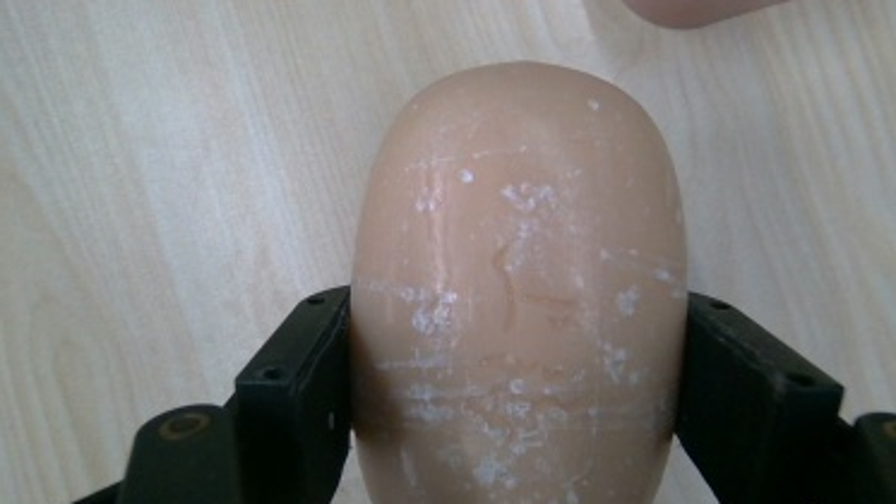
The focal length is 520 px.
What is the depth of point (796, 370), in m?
0.067
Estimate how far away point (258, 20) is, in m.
0.147
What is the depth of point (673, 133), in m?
0.145
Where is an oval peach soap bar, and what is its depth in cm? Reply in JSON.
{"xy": [517, 327], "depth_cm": 7.1}
